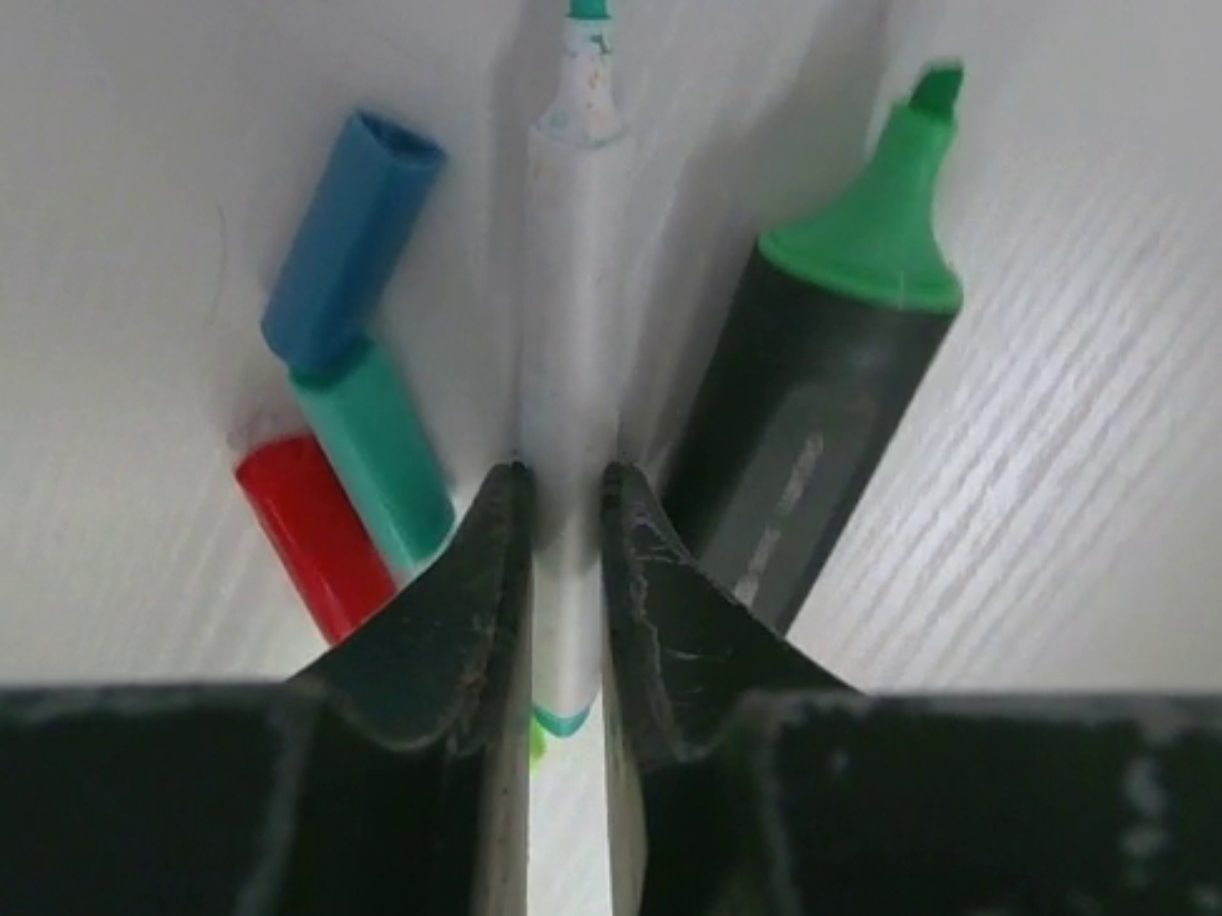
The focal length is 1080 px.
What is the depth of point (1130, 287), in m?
0.148
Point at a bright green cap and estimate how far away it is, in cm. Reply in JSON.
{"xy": [861, 249], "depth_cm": 12.6}
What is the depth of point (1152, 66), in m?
0.132
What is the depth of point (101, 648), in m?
0.160
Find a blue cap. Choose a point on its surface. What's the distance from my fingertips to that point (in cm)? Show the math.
Where the fingertips would meet: pixel (571, 484), depth ≈ 14.9 cm
Blue cap: pixel (380, 164), depth ≈ 12.1 cm
Ahead = object depth − fingertip depth = 12.1 − 14.9 = -2.8 cm
Right of the fingertips ≈ -2.1 cm
Down from the fingertips ≈ -3.9 cm
Distance = √(ahead² + right² + down²) = √((-2.8)² + (-2.1)² + (-3.9)²) = 5.2 cm
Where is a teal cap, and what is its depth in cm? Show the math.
Pixel: (360, 412)
Opposite edges: (342, 480), (428, 437)
Size in the image = √((428 − 342)² + (480 − 437)²) = 96 px
Real size ≈ 1.2 cm
Distance = focal length × real size / size in the image = 1080 × 1.2 / 96 = 13.5 cm
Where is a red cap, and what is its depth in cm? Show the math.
Pixel: (284, 475)
Opposite edges: (279, 554), (354, 512)
Size in the image = √((354 − 279)² + (554 − 512)²) = 86 px
Real size ≈ 1.1 cm
Distance = focal length × real size / size in the image = 1080 × 1.1 / 86 = 13.8 cm
